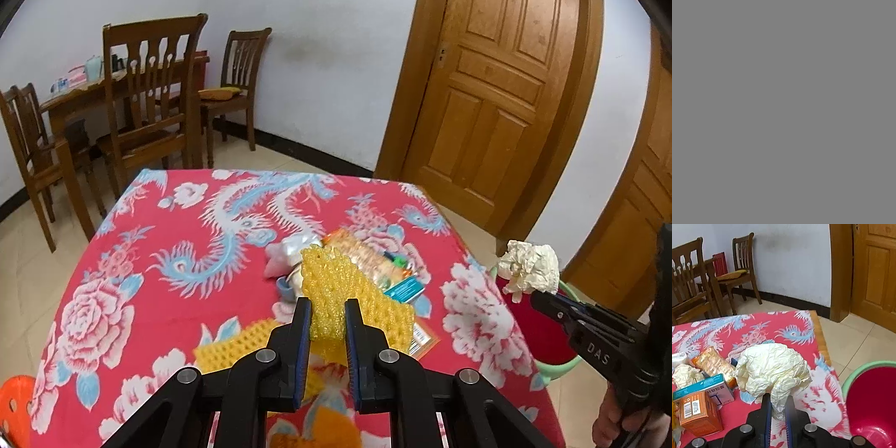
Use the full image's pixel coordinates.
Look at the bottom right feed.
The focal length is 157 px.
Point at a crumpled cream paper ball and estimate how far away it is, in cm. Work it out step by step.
Location: (771, 367)
Endpoints: (740, 353), (795, 392)
Apparent size = sqrt((795 - 740)**2 + (392 - 353)**2) = 67 px
True size ~ 5.0 cm
Distance = focal length * true size / apparent size = 157 * 5.0 / 67 = 11.7 cm
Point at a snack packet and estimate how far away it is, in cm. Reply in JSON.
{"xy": [714, 362], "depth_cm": 25.8}
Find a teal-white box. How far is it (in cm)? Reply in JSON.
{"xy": [705, 388], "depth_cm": 19.9}
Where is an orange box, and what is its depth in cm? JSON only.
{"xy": [699, 413], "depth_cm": 16.7}
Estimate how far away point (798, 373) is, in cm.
11.0
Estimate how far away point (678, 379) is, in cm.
21.4
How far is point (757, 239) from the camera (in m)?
1.397
